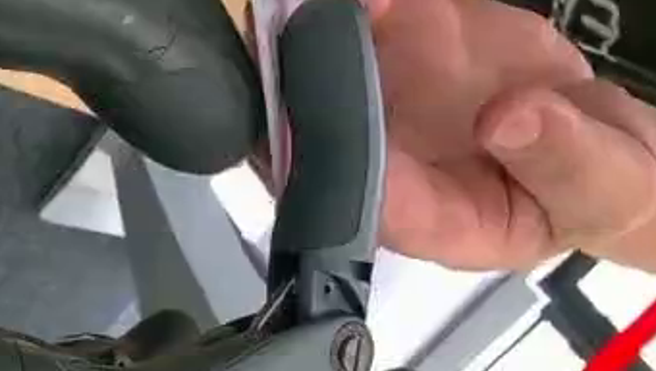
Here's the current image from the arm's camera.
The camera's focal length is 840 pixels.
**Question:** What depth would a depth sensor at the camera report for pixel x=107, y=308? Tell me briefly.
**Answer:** Approximately 2.0 m.

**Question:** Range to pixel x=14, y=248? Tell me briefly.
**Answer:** 1.7 m, roughly.

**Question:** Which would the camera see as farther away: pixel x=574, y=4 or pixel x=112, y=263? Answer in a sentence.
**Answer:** Pixel x=112, y=263 is deeper.

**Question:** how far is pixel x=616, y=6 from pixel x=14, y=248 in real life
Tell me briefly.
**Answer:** Straight line: 1.3 m.

